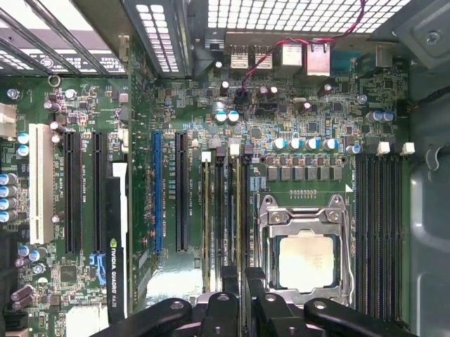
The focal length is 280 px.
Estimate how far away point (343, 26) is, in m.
0.18
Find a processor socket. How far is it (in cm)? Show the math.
Location: (304, 259)
Endpoints: (259, 251), (349, 248)
Size in pixels = sqrt((349 - 259)**2 + (251 - 248)**2) = 90 px
True size ~ 7.2 cm
Depth = focal length * true size / size in pixels = 280 * 7.2 / 90 = 22.4 cm
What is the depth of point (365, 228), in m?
0.22
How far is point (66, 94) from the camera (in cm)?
20.7
